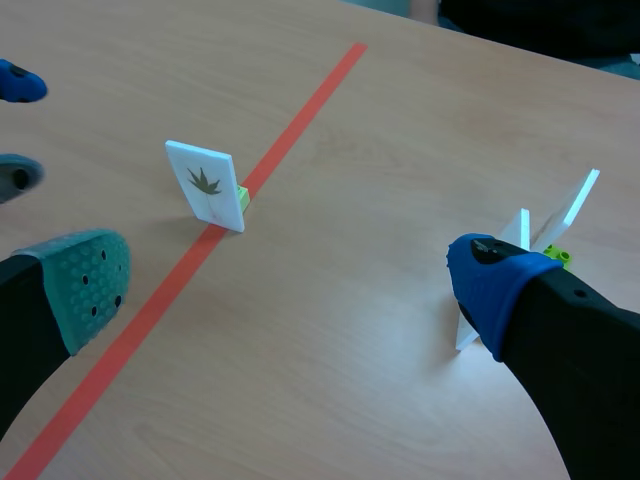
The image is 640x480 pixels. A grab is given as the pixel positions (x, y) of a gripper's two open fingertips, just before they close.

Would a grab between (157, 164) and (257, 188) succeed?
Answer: Yes

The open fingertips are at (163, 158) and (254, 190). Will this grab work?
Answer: Yes

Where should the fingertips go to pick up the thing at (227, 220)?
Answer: [[154, 168], [258, 184]]

